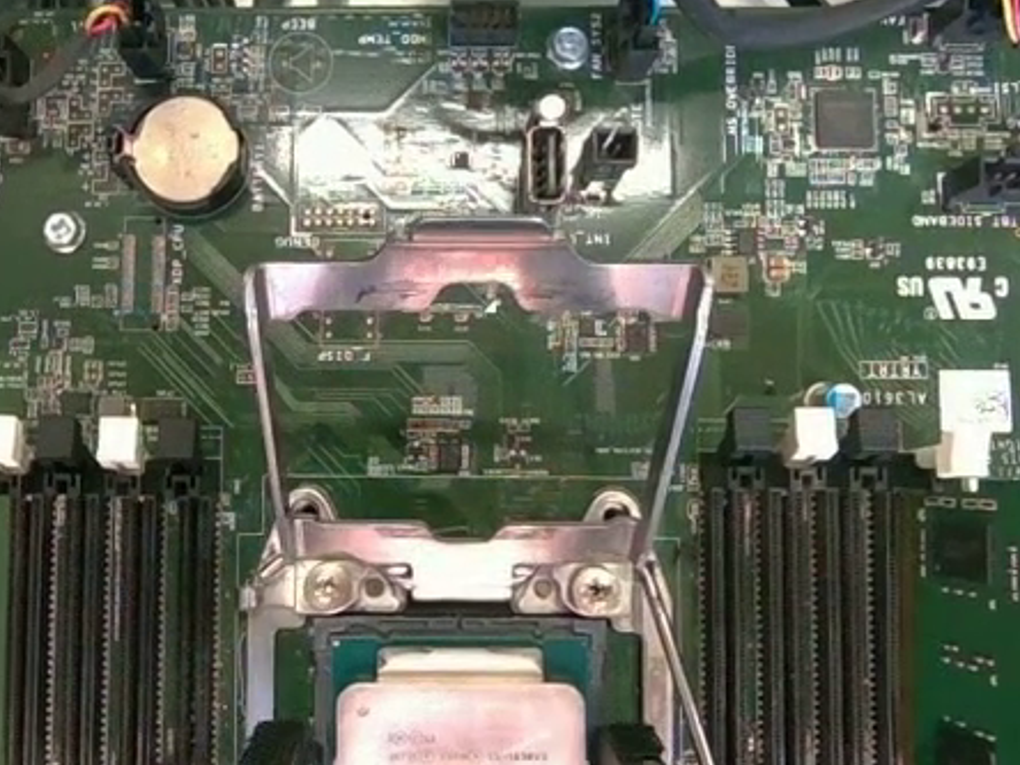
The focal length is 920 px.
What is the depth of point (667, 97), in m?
0.171
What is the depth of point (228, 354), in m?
0.169
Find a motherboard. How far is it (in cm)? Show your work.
Position in the image: (897, 543)
Endpoints: (552, 718), (579, 7)
Apparent span = sqrt((579 - 552)^2 + (718 - 7)^2) = 712 px
True span: about 13.1 cm
Depth = focal length * true span / apparent span = 920 * 13.1 / 712 = 16.9 cm
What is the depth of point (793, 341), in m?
0.167
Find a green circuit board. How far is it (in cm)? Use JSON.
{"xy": [796, 168], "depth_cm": 16.9}
